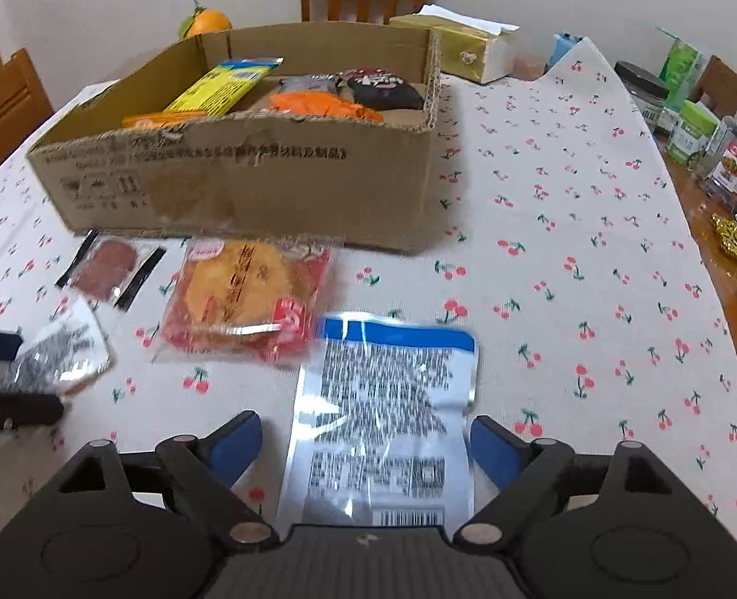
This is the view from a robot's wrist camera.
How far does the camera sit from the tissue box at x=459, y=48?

about 361 mm

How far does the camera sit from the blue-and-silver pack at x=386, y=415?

about 154 mm

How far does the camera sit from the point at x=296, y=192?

about 183 mm

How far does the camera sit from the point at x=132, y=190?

about 189 mm

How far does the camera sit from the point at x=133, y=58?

about 529 mm

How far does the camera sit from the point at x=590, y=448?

about 147 mm

